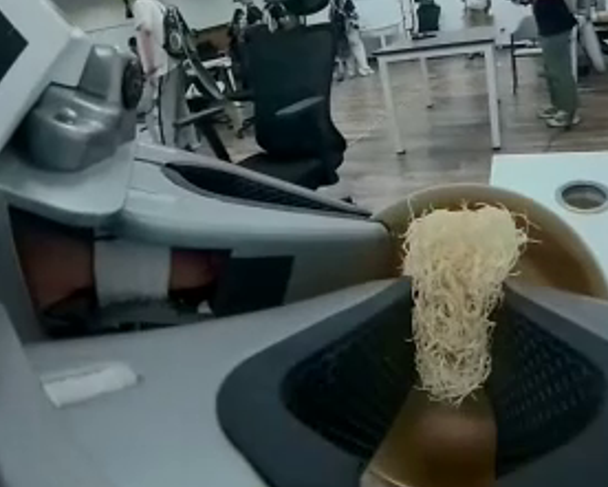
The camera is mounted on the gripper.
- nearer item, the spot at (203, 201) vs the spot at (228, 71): spot at (203, 201)
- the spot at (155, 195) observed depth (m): 0.09
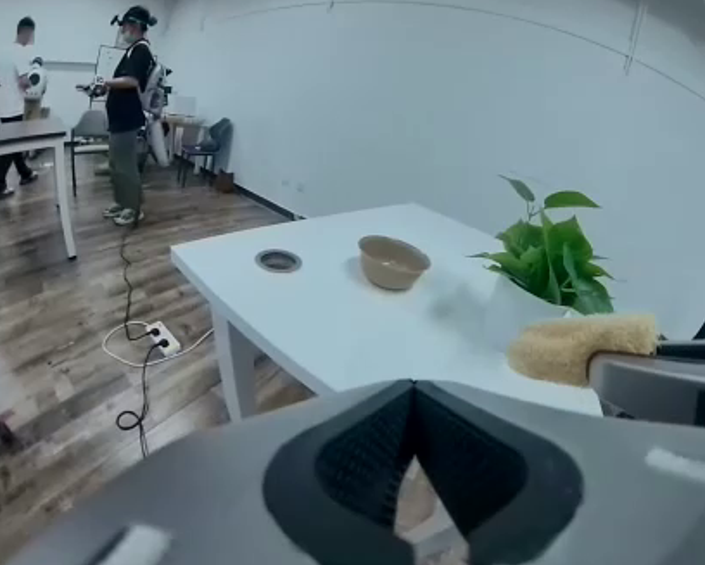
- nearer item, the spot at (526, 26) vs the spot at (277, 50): spot at (526, 26)
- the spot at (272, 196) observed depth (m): 2.62
